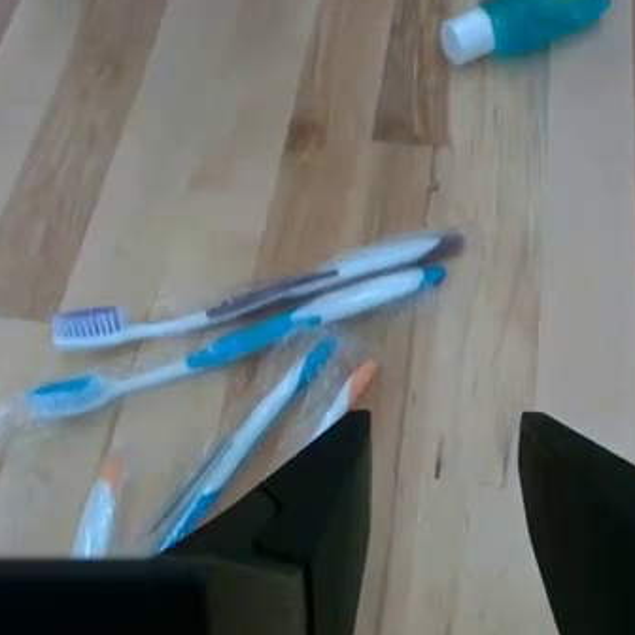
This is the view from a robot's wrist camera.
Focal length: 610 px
* **sideways move to the bottle:** 6.0cm to the right
* **fingertips → the white-and-blue toothbrush near [67, 397]:** 20.1cm
* **forward distance from the gripper tips along the gripper's axis to the bottle:** 25.5cm
